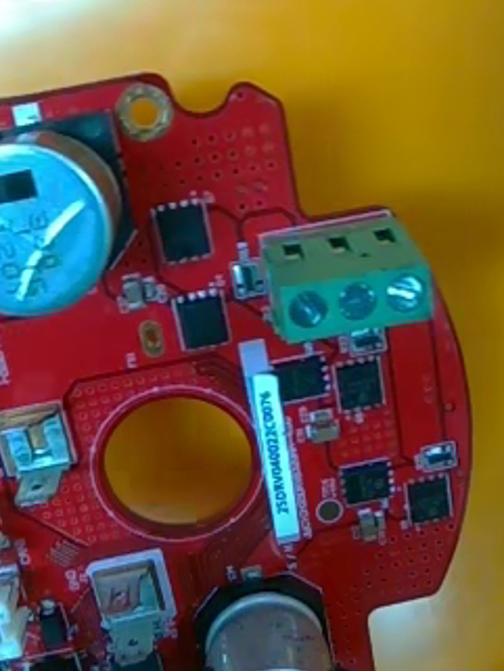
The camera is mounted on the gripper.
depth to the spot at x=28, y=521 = 10.5 cm.
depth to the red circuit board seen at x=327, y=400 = 10.2 cm.
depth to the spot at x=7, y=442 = 10.2 cm.
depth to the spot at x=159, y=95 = 9.2 cm.
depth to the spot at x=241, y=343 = 10.0 cm.
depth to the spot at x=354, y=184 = 11.1 cm.
